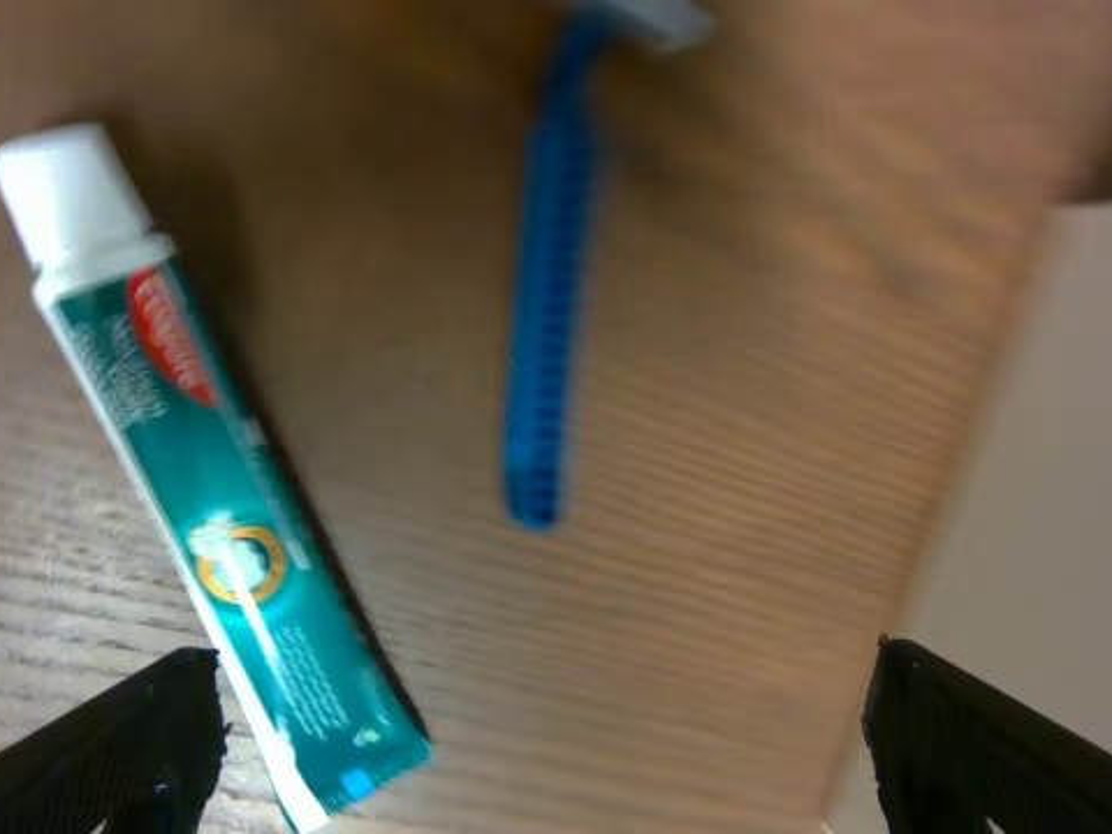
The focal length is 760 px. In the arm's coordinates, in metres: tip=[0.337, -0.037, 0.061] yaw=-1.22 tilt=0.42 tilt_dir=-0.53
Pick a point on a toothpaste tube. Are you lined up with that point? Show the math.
Toothpaste tube: pixel (341, 740)
Going straight down, the gripper lands at: (414, 508)
Offset right in the picture: about -0.019 m
Offset up in the picture: about -0.046 m
Picture right, in the arm's axes = (cos(yaw), sin(yaw)) = (cos(-1.22), sin(-1.22)) = (0.344, -0.939)
Picture up, in the arm's axes = (-sin(yaw), cos(yaw)) = (0.939, 0.344)
Move = offset right * picture right + offset up * picture up = -0.019 * (0.344, -0.939) + (-0.046) * (0.939, 0.344) = (-0.050, 0.002) m
Goal = tip + move = (0.337, -0.037) + (-0.050, 0.002) = (0.287, -0.035) m
Length of the move = sqrt((-0.050)^2 + 0.002^2) = 0.050 m
Lined up (within 0.02 m)? 0.050 >= 0.02, so no
